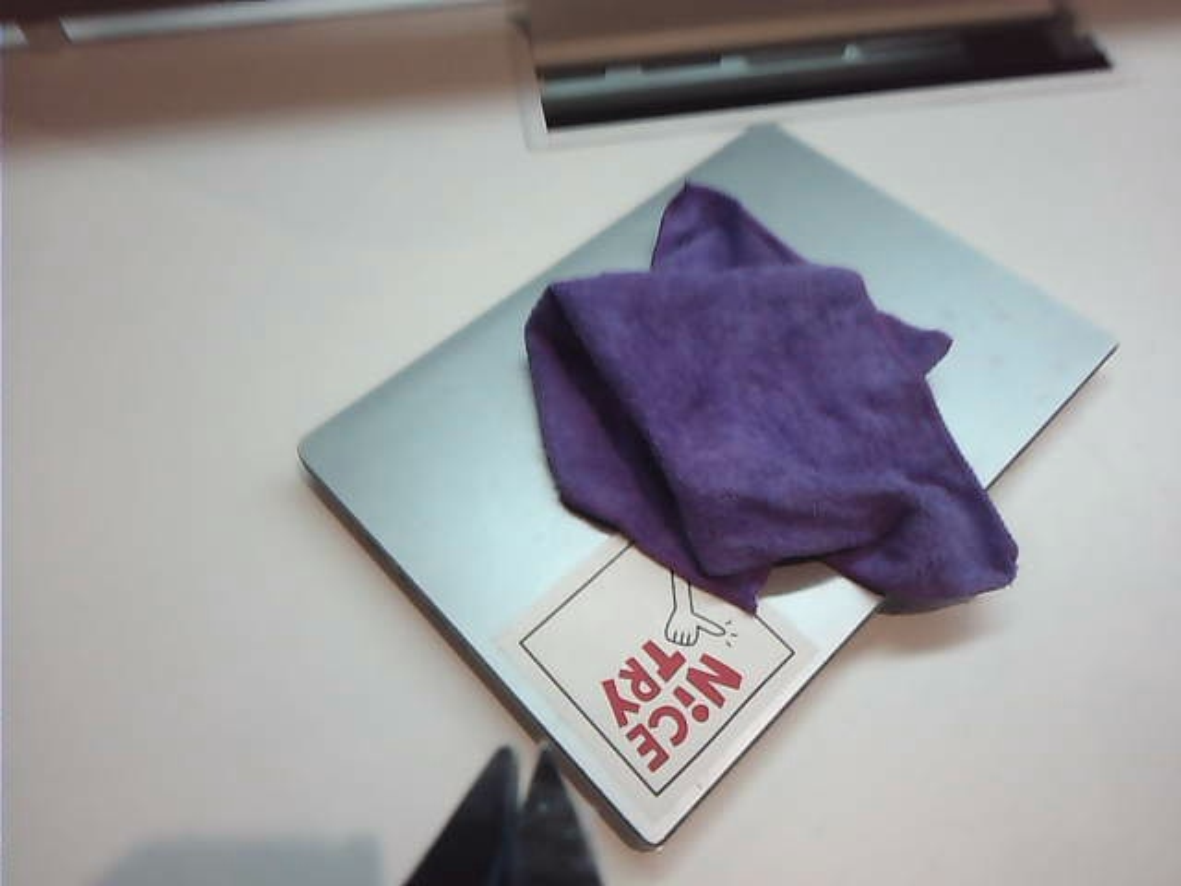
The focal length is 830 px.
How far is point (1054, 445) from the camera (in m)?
0.397
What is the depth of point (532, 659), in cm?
32.3
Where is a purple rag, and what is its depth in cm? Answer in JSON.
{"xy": [740, 416], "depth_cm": 35.4}
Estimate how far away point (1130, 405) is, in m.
0.409
